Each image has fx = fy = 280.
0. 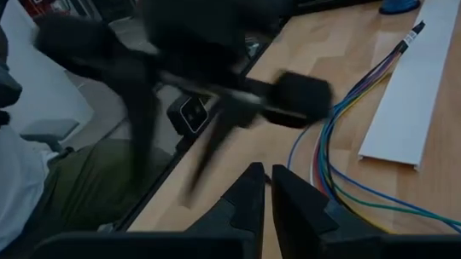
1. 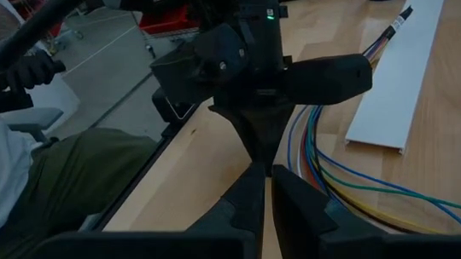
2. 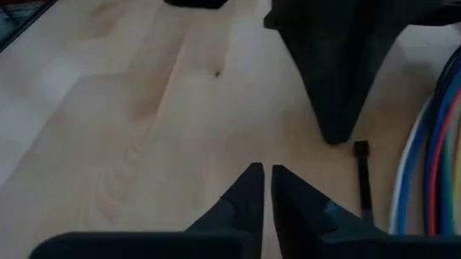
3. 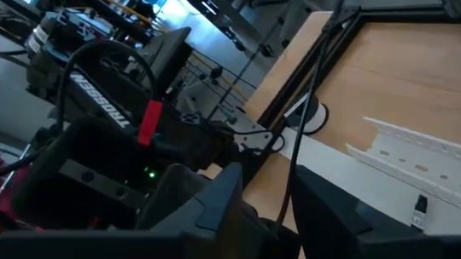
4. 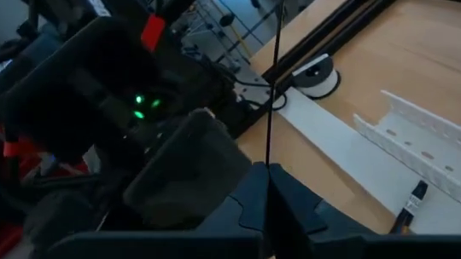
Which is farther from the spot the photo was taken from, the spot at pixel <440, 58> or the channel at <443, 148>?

The spot at pixel <440, 58>

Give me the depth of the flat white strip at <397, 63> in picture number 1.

0.324m

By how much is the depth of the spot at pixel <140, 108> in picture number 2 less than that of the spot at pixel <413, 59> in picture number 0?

0.151m

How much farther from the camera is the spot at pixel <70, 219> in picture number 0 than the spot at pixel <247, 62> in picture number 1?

0.371m

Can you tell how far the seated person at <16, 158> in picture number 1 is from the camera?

0.533m

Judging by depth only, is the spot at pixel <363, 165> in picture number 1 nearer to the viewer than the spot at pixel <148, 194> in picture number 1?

Yes

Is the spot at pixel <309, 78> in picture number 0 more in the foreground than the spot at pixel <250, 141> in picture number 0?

Yes

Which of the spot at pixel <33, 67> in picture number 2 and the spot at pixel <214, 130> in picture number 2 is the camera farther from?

The spot at pixel <33, 67> in picture number 2

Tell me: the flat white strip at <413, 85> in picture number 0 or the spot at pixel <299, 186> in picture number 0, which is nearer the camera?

The spot at pixel <299, 186> in picture number 0

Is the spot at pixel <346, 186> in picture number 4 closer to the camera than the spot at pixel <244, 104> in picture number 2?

No

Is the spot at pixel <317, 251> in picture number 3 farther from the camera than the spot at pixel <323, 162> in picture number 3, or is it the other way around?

The spot at pixel <323, 162> in picture number 3

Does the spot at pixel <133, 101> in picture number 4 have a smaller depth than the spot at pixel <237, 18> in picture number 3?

Yes

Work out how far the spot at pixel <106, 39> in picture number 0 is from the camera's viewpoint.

0.167m

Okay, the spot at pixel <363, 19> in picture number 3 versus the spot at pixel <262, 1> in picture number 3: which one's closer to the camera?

The spot at pixel <363, 19> in picture number 3

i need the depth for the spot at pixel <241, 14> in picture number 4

2.573m

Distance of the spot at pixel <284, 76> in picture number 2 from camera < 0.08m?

No

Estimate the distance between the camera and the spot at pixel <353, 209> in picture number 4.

0.319m

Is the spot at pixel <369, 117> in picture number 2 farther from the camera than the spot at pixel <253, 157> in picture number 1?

No

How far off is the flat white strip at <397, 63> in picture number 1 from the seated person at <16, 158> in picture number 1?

0.654m

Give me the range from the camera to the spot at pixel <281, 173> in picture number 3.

0.484m

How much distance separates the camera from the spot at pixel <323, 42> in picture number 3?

0.544m

